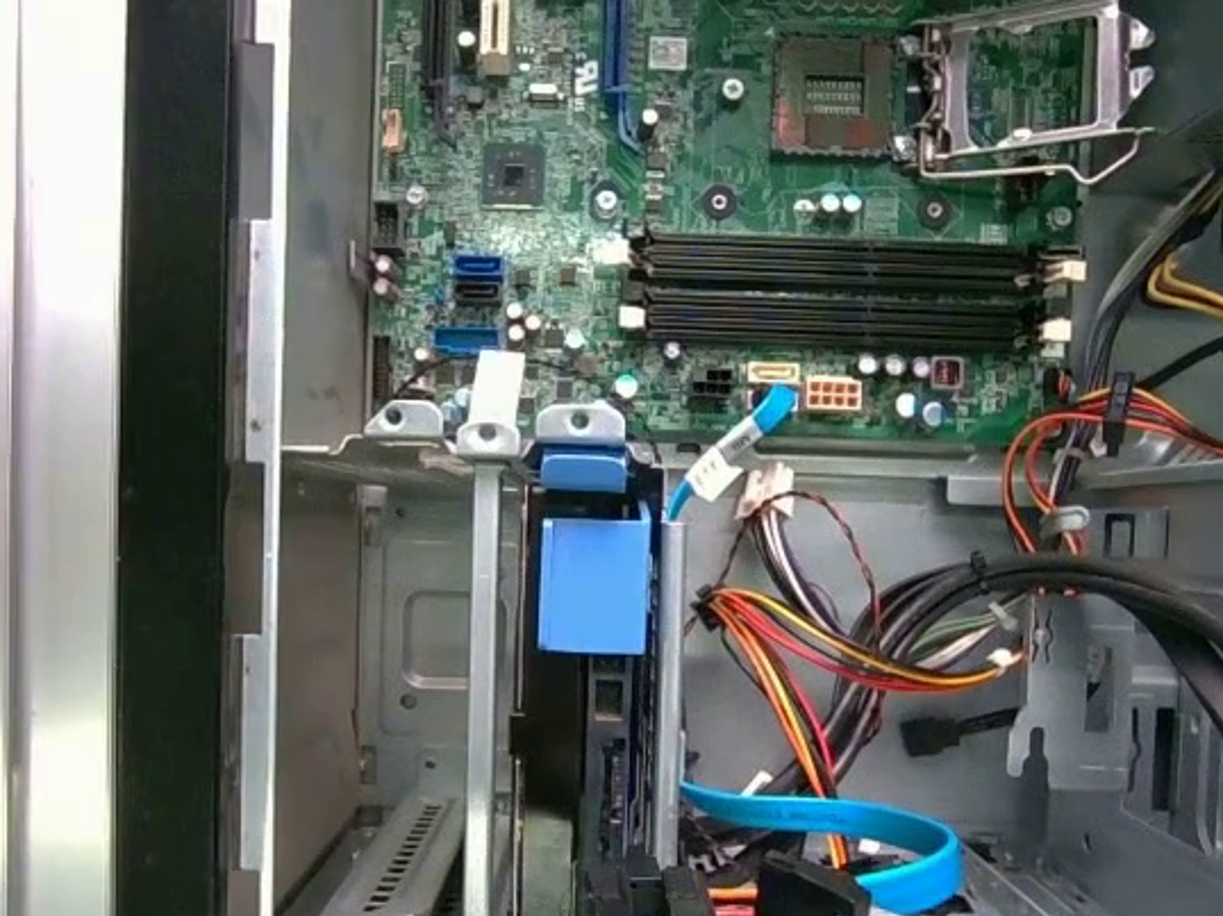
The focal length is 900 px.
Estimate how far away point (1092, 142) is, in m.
0.29
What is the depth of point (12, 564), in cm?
33.4
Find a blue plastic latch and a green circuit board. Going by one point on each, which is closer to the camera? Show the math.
Blue plastic latch: pixel (596, 558), depth ≈ 17.5 cm
Green circuit board: pixel (501, 171), depth ≈ 31.0 cm
Depths: 17.5 < 31.0
Closer: blue plastic latch
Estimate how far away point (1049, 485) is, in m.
0.30
